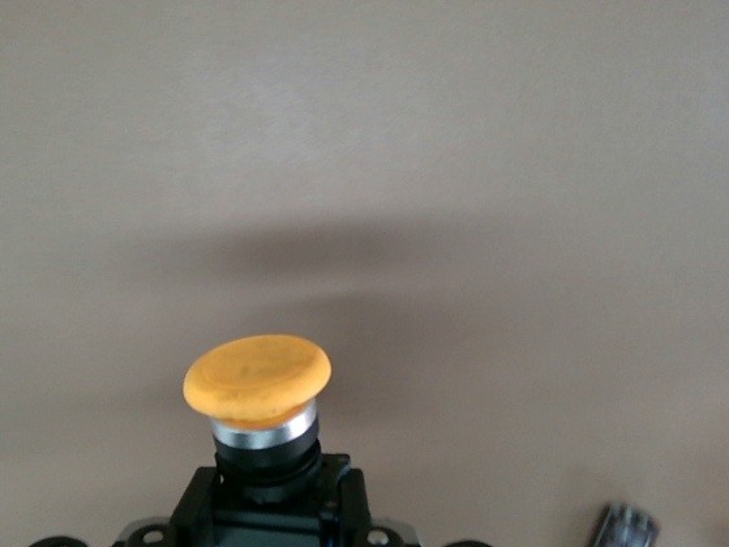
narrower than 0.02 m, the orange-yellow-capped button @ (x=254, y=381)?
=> no
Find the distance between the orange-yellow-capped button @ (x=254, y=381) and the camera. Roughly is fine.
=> approximately 13 cm
